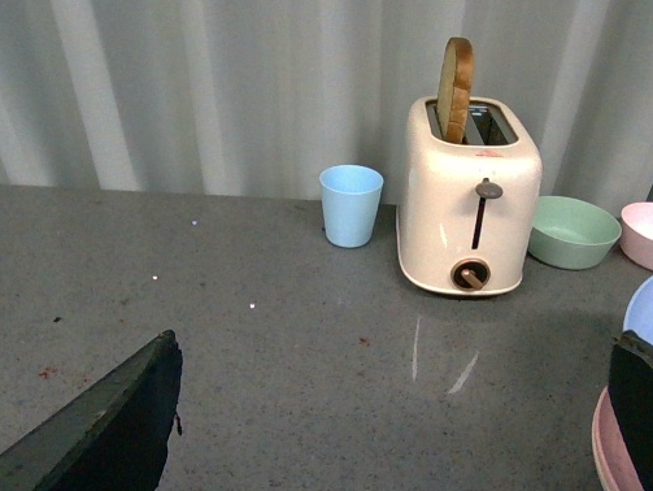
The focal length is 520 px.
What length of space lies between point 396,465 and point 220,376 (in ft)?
0.57

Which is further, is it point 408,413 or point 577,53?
point 577,53

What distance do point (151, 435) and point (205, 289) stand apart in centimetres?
49.9

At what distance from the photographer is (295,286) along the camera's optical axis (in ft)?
1.91

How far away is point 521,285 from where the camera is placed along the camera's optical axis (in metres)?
0.58

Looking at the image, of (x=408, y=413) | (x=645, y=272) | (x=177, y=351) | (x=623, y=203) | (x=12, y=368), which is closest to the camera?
(x=177, y=351)

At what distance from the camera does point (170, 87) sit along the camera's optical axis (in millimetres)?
700

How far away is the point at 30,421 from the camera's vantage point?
0.42m

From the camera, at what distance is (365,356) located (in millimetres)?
489

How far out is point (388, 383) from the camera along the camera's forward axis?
1.512ft

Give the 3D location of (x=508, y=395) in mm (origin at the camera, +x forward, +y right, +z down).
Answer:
(449, 160, 132)

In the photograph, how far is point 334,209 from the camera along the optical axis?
2.045ft

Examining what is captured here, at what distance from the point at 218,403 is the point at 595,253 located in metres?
0.46

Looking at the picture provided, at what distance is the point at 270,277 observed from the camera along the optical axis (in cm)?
59.5

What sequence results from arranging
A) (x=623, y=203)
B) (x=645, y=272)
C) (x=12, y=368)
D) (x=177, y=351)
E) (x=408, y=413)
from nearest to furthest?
(x=177, y=351)
(x=408, y=413)
(x=12, y=368)
(x=645, y=272)
(x=623, y=203)

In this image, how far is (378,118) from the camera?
715 millimetres

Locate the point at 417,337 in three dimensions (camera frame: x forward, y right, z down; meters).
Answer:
(0.512, 0.091, 0.091)

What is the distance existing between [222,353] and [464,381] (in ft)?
0.73

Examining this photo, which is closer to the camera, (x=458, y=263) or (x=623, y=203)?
(x=458, y=263)

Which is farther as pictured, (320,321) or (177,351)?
(320,321)

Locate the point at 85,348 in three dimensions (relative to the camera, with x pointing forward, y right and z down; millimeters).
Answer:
(494, -227, 97)

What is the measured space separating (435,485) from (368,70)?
1.651 feet

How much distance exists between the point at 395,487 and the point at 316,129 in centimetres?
46.8
